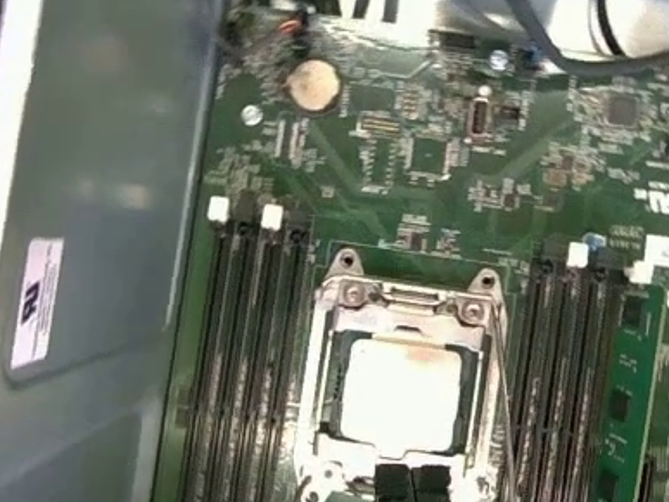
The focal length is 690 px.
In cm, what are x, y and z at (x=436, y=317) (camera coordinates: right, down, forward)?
(3.9, 2.5, 26.2)

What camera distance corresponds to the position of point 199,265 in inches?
10.87

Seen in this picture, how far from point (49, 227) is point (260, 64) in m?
0.133

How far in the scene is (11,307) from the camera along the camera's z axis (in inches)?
6.20

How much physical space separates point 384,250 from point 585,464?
4.45 inches

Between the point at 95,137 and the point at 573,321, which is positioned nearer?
the point at 95,137

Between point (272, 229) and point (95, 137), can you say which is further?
point (272, 229)

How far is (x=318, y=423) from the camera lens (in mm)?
267

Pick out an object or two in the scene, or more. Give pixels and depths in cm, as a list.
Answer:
- cover [405,310]: 26.4 cm
- board [412,153]: 27.0 cm
- cpu [405,388]: 26.1 cm

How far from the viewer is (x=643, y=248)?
0.263m

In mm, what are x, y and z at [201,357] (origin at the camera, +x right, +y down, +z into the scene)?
(-51, 41, 272)

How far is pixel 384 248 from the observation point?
0.271 m

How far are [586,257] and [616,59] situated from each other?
0.080 m

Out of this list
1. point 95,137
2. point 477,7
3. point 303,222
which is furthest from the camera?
point 477,7

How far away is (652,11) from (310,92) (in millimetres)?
148

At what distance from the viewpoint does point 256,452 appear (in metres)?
0.272

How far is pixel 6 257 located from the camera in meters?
0.151

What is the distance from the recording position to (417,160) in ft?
0.886
